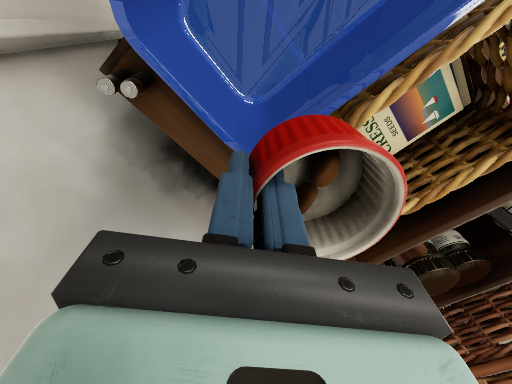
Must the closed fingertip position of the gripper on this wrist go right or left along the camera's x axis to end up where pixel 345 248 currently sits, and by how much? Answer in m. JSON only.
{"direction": "right", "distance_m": 0.062}

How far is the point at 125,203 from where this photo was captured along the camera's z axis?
270 mm

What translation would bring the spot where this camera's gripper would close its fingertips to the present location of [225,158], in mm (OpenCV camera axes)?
(-36, -28, 134)

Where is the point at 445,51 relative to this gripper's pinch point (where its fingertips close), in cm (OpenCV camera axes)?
(13.0, -8.2, 0.5)

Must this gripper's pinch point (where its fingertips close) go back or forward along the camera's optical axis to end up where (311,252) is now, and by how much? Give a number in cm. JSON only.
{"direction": "back", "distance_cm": 7.0}

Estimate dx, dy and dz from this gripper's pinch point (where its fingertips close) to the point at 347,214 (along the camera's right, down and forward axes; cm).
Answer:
(6.8, 2.9, 1.6)

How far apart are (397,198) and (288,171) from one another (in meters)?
0.065

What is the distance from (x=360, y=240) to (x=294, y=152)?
85mm

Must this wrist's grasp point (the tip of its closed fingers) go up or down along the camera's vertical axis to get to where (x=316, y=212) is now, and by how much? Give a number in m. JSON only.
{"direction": "down", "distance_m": 0.028}

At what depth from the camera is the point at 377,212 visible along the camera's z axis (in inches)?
5.71

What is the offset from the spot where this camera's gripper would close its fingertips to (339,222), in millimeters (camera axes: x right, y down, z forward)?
(62, 35, 17)

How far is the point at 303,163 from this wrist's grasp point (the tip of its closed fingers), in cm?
3.3

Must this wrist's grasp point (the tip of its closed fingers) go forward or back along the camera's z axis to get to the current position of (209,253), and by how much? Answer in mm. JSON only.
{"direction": "back", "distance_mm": 89}

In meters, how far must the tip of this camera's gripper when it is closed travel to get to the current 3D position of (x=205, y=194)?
0.282

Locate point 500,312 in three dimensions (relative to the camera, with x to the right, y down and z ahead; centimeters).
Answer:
(32.8, 16.2, 31.4)

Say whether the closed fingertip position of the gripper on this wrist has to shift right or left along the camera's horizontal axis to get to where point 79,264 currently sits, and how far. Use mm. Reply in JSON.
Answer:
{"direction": "left", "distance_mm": 39}

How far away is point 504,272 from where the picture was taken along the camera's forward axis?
0.300 m

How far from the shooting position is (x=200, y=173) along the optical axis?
44.9 centimetres

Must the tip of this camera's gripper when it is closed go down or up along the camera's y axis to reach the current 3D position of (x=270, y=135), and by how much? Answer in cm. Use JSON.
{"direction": "up", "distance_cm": 2.1}

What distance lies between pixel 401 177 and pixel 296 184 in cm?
6.4
